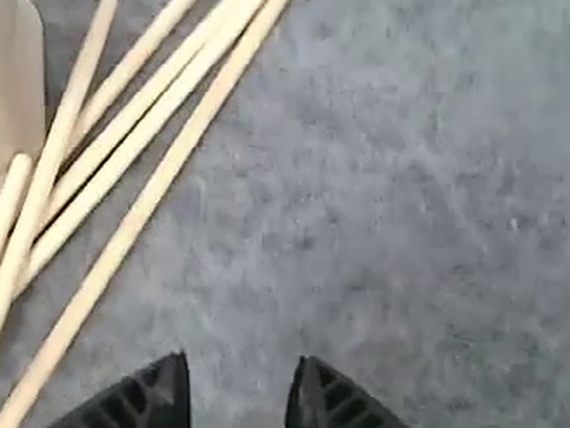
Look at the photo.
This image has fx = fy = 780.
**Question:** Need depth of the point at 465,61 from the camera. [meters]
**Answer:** Maybe 0.253 meters.

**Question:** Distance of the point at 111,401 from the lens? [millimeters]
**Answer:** Maybe 117 millimeters.

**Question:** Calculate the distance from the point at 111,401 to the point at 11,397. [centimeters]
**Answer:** I get 10.6 centimeters.

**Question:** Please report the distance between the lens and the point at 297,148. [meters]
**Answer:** About 0.241 meters.

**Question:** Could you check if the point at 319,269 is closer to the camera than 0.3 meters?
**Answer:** Yes

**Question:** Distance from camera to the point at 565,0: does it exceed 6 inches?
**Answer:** Yes

